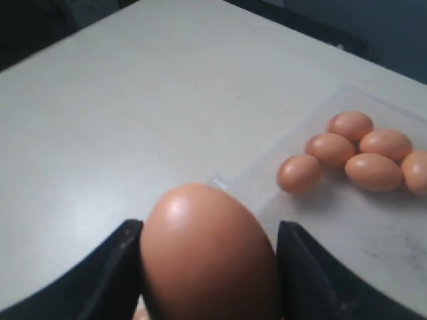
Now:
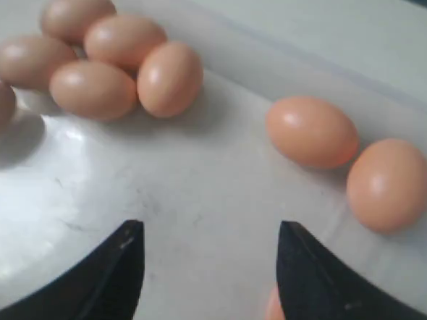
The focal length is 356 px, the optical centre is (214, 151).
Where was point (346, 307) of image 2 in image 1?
on the gripper
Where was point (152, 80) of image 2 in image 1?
[415, 170]
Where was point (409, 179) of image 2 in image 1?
out of view
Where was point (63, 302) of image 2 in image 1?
on the gripper
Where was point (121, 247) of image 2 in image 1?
on the gripper
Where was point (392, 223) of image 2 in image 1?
out of view
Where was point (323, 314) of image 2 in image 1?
on the gripper
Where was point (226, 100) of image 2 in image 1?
out of view
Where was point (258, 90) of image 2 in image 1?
out of view
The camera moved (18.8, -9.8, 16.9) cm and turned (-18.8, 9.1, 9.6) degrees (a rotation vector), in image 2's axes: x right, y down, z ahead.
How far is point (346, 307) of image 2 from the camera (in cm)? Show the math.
Same point in image 1: it moves with the camera, so can't triangulate
Depth: about 7.0 cm
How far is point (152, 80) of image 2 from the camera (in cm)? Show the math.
Same point in image 1: (415, 170)
Lens distortion: small
Without the rotation = (415, 170) rotated by (18.8, -9.1, -9.6) degrees = (344, 25)
Disparity in x = 344 - 152 = 192 px
Pixels from centre = 344 - 214 = 130 px
Depth = (focal length * move right - pixels from centre * move ahead) / disparity = (356 * 18.8 - 130 * 16.9) / 192 = (6692.8 - 2197) / 192 = 4495.8 / 192 = 23.4 cm
